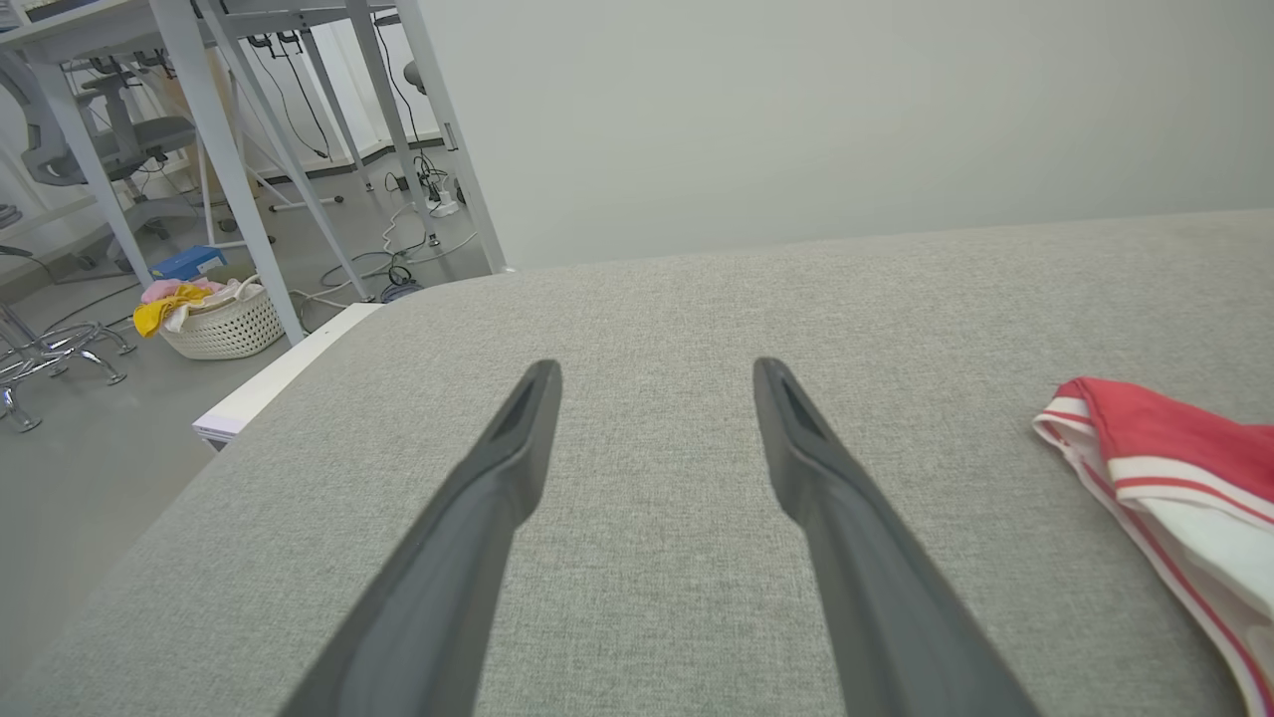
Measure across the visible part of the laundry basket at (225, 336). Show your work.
Physical span ≈ 13.1 cm
Endpoints: (210, 308), (236, 357)
Apparent span = √((236 - 210)² + (357 - 308)²) = 55 px
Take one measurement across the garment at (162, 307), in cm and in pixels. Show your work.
Physical span ≈ 17.1 cm
Endpoints: (136, 327), (196, 284)
Apparent span = √((196 - 136)² + (327 - 284)²) = 74 px
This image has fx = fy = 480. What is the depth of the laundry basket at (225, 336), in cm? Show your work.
Depth = focal length × physical span / apparent span = 480 × 13.1 / 55 = 114.3 cm
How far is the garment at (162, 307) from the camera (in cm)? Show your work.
Depth = focal length × physical span / apparent span = 480 × 17.1 / 74 = 110.9 cm
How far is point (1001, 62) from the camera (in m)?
0.497
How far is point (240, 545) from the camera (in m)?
0.245
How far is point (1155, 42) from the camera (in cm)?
46.1
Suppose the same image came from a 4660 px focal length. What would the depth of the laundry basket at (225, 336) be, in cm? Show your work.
Depth = focal length × physical span / apparent span = 4660 × 13.1 / 55 = 1109.9 cm
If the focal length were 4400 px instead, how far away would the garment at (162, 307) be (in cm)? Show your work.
Depth = focal length × physical span / apparent span = 4400 × 17.1 / 74 = 1016.8 cm
